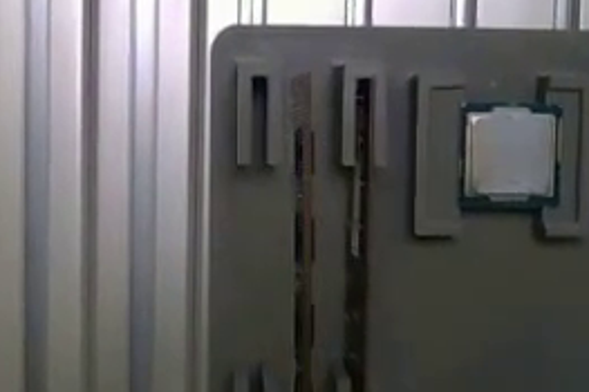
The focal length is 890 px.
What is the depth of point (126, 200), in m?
0.326
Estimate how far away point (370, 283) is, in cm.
32.5
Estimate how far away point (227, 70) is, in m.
0.319
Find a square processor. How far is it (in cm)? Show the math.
Location: (509, 140)
Opposite edges: (510, 104), (510, 209)
Span in pixels = 209 - 104 = 105 px
Actual span ~ 3.8 cm
Distance = focal length * actual span / span in pixels = 890 * 3.8 / 105 = 32.2 cm
